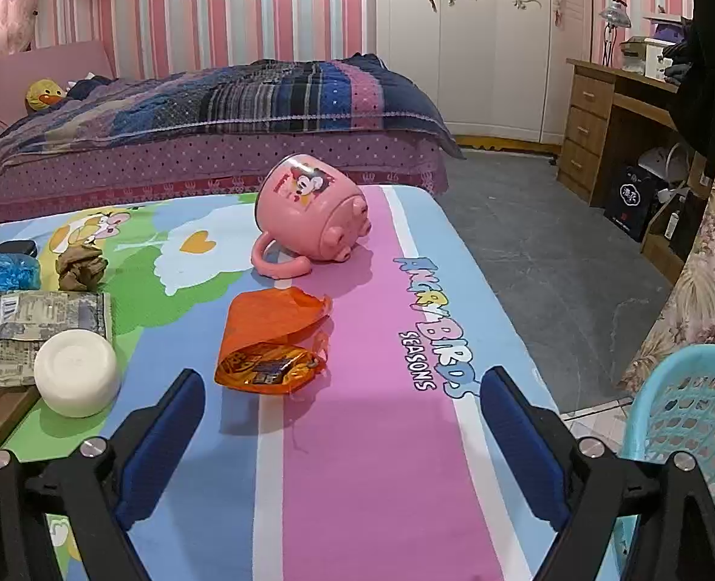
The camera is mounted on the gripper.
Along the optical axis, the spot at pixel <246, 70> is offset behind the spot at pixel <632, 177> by 0.312 m.
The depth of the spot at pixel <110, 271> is 0.290 m.
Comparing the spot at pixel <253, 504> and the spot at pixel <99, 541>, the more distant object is the spot at pixel <253, 504>.
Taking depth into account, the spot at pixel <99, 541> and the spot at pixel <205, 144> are 1.077 m apart.
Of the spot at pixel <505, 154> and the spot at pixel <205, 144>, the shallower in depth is the spot at pixel <205, 144>.
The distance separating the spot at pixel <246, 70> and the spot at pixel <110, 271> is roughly 1.830 m.
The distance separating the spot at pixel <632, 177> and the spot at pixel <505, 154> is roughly 1.053 m.
